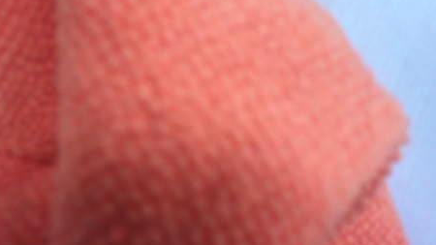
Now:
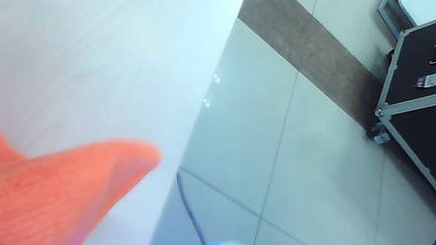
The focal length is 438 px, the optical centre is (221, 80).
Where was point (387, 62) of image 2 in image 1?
out of view
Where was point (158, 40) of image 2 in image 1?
out of view
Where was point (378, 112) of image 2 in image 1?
out of view
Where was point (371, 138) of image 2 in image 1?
out of view
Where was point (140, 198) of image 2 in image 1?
out of view
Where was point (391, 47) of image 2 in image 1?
out of view
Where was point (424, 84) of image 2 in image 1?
out of view
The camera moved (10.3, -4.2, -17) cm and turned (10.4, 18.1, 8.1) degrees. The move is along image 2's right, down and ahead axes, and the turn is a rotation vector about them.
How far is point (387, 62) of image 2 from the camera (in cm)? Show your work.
Match in image 1: out of view, so can't triangulate
Estimated depth ~ 218.1 cm
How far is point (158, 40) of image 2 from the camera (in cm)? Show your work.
Match in image 1: out of view, so can't triangulate
Estimated depth ~ 38.5 cm
